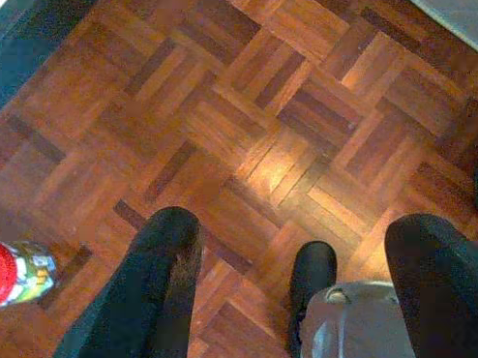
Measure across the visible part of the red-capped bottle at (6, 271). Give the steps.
True size ≈ 8.7 cm
Edge pixels: (6, 244), (6, 305)
Apparent size = 305 - 244 = 61 px
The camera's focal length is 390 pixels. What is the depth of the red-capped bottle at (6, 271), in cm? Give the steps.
Distance from the camera = focal length · true size / apparent size = 390 · 8.7 / 61 = 55.6 cm
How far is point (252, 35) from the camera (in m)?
0.694
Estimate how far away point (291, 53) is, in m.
0.690
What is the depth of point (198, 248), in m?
0.103
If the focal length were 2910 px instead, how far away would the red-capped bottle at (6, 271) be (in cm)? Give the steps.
Distance from the camera = focal length · true size / apparent size = 2910 · 8.7 / 61 = 415.0 cm
